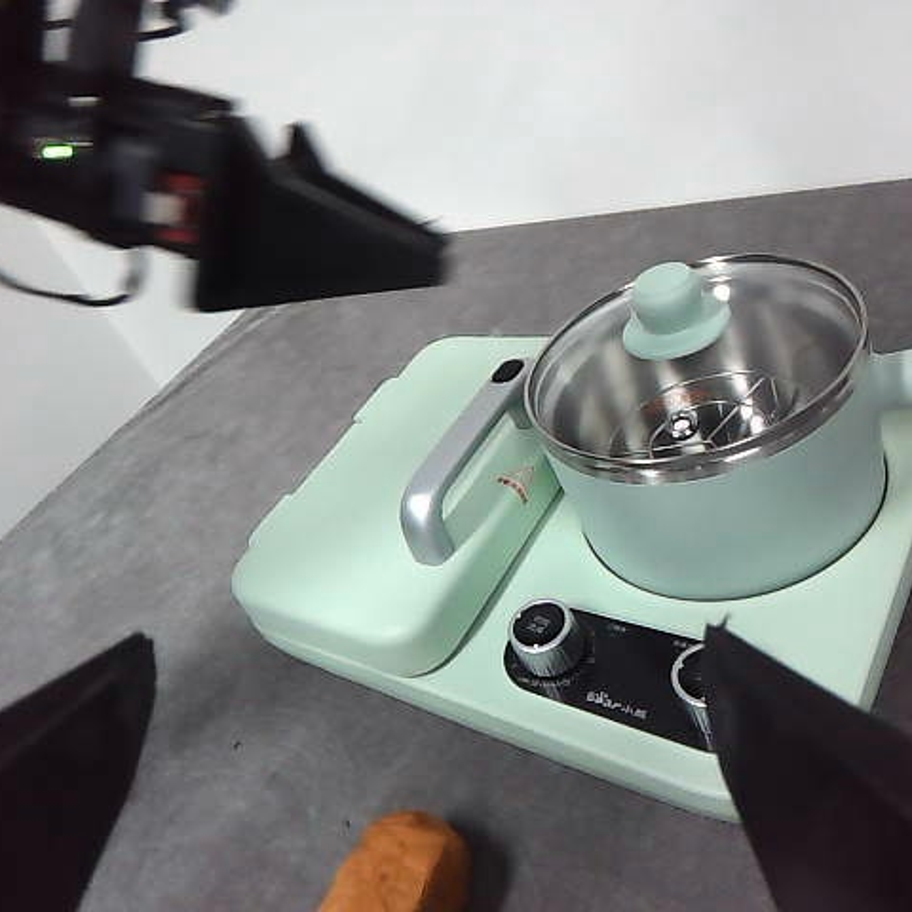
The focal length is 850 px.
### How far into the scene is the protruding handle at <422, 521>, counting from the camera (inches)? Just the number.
18

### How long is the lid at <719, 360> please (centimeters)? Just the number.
15

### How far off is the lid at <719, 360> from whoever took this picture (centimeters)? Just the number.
41

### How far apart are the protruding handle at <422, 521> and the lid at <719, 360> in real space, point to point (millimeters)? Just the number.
167

